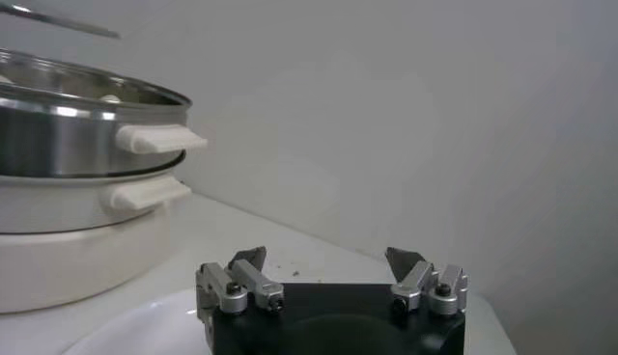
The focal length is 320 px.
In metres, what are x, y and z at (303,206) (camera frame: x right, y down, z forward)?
(-0.018, 0.057, 0.648)

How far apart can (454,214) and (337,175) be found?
22.9cm

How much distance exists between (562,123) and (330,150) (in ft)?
1.275

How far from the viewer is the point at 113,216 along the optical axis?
33.0cm

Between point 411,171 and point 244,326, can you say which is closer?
point 244,326

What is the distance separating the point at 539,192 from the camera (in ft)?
1.780

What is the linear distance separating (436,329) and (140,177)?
1.033 feet

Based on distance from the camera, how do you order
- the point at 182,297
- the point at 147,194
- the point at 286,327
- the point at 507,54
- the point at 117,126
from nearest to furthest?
1. the point at 286,327
2. the point at 117,126
3. the point at 147,194
4. the point at 182,297
5. the point at 507,54

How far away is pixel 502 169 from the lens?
548 millimetres

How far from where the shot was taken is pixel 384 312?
0.147 meters

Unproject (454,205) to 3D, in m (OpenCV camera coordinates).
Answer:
(0.261, 0.050, 0.580)

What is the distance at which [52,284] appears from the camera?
0.309m

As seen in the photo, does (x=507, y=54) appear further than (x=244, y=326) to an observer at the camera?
Yes

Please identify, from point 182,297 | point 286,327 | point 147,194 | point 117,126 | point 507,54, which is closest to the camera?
point 286,327

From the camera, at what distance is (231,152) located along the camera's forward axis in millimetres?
662

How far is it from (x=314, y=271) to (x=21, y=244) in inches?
14.68

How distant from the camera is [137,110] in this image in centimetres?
30.5

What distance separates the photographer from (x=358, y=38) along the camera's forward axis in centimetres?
55.8

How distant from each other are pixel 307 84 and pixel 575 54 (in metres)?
0.435

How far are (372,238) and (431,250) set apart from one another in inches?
4.46

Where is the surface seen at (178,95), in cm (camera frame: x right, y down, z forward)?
(-19.6, -12.1, 46.0)

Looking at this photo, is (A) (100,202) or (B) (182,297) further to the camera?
(B) (182,297)

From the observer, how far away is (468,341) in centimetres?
46.0
